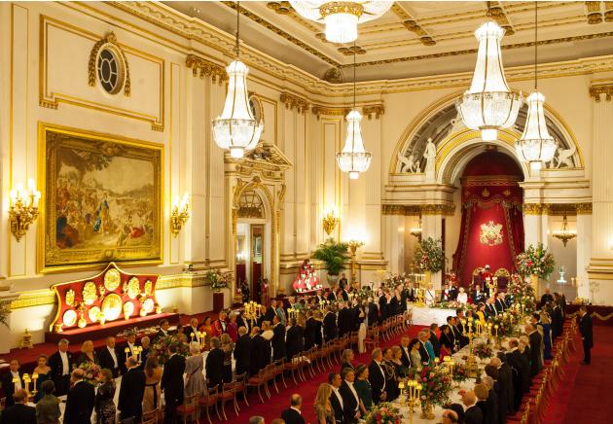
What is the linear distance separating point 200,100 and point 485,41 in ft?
36.4

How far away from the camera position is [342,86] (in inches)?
939

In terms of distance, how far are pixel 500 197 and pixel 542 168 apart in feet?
13.2

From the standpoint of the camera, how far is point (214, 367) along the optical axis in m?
9.48

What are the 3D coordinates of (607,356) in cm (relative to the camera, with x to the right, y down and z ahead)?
(750, 360, 1451)

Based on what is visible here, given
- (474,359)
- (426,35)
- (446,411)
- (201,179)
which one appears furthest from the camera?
(426,35)

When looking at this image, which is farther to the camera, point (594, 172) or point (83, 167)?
point (594, 172)

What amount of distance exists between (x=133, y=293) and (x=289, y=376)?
471cm

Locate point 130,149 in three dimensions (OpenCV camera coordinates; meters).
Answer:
(-4.45, -1.59, 14.77)

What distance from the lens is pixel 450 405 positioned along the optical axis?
715 centimetres

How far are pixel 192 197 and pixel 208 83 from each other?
3.52m

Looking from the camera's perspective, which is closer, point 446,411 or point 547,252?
point 446,411

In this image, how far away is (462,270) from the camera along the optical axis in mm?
25109

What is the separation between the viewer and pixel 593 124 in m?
19.8

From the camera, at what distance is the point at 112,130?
46.7 ft

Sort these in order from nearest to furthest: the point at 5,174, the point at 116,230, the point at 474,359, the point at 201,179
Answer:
the point at 474,359
the point at 5,174
the point at 116,230
the point at 201,179

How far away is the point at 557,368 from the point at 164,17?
12.8m

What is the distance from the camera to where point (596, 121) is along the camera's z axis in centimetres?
1966

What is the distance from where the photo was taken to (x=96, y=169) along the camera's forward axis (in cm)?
1379

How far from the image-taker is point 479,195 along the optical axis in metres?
25.2

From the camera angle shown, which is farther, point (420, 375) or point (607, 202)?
point (607, 202)

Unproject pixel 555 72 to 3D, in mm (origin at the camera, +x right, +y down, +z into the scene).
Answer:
(8773, -4927, 20547)

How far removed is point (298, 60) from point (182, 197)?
850cm
